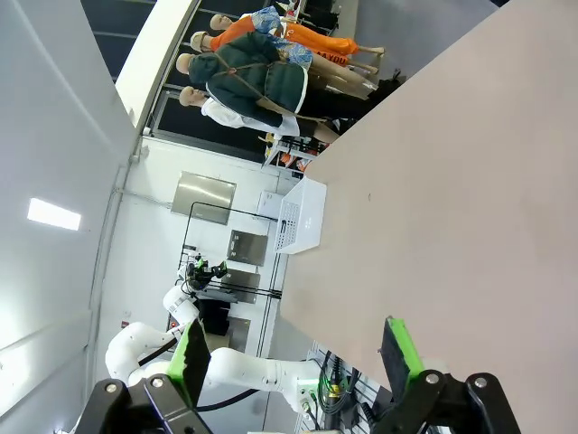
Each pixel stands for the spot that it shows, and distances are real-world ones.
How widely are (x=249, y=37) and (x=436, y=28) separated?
4.361 ft

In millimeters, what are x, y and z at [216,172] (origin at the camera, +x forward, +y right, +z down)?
(4238, -990, -755)

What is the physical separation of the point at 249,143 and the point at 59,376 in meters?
3.74

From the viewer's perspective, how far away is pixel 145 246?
3841mm

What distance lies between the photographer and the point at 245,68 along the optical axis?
76.10 inches

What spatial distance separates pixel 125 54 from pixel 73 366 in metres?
4.20

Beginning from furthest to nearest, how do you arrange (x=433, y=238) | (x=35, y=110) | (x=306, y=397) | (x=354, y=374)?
(x=35, y=110) > (x=306, y=397) > (x=354, y=374) > (x=433, y=238)

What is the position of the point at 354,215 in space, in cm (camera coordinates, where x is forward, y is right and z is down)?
(75.9, 14.9, -3.2)

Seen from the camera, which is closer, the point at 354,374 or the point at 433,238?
the point at 433,238

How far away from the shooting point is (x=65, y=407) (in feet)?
8.40

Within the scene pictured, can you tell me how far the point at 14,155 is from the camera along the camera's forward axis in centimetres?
144.3

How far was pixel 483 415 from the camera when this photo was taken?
0.07 m

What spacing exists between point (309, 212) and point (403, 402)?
88.6 cm

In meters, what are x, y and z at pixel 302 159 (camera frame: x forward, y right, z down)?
(3.461, 0.120, -0.745)

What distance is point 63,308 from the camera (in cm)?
254.8

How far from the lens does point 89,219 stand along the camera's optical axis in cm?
297.7

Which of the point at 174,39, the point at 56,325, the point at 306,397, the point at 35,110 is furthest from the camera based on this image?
the point at 174,39

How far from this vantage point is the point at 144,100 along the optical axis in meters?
3.76

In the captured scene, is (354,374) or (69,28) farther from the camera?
(69,28)

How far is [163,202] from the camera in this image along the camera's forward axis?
3.99 metres

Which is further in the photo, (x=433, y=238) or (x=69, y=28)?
(x=69, y=28)

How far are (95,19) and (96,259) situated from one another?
355.4 centimetres

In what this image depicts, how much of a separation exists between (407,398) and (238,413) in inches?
182.88
